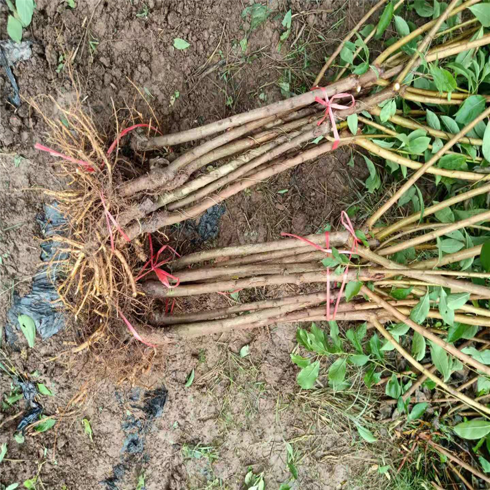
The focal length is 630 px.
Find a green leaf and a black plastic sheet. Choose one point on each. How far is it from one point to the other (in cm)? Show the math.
Green leaf: pixel (440, 360), depth ≈ 104.8 cm
Black plastic sheet: pixel (41, 283), depth ≈ 113.0 cm
Offset across the image ≈ 69.9 cm
Depth offset = 113.0 - 104.8 = 8.2 cm
Distance = sqrt(offset across the image^2 + depth offset^2) = sqrt(69.9^2 + 8.2^2) = 70.4 cm
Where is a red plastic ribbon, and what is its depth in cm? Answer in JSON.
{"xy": [328, 250], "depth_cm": 105.3}
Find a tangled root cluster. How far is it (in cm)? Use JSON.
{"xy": [91, 230], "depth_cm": 105.1}
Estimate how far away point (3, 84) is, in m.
1.098
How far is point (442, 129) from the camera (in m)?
1.106
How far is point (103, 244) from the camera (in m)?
1.041
